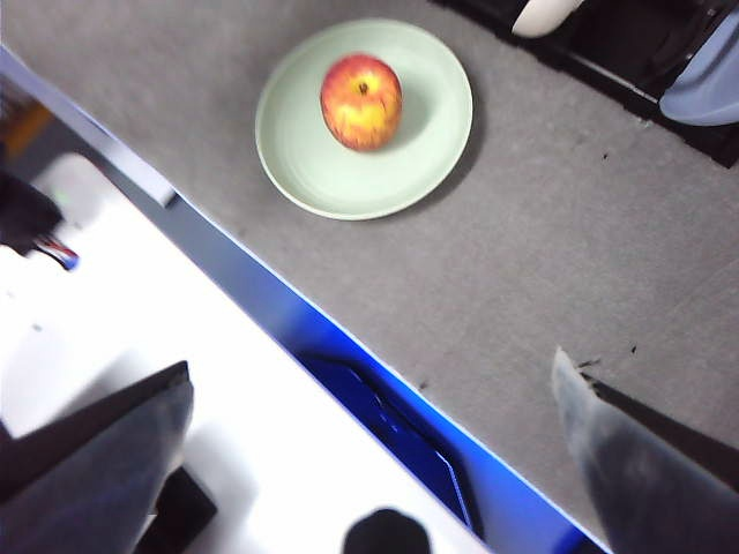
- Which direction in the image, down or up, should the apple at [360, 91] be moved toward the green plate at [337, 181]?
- down
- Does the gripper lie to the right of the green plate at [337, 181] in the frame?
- yes
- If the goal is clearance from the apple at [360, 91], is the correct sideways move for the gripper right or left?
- right
